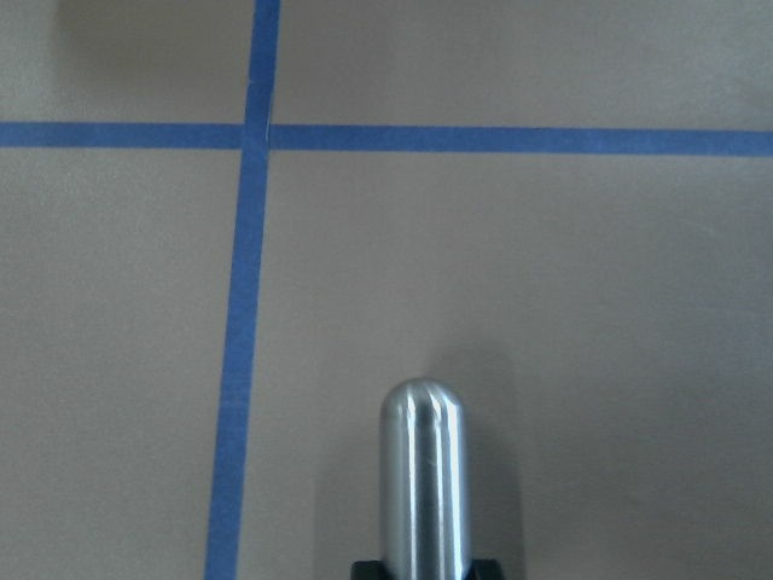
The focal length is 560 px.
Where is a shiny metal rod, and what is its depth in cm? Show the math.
Pixel: (425, 522)
Edge pixels: (380, 481), (465, 478)
Size in pixels = √((465 − 380)² + (481 − 478)²) = 85 px
Physical size ≈ 2.4 cm
Depth = focal length × physical size ÷ size in pixels = 560 × 2.4 ÷ 85 = 15.8 cm
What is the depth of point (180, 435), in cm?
18.1
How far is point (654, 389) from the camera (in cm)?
18.2
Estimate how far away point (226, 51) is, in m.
0.21
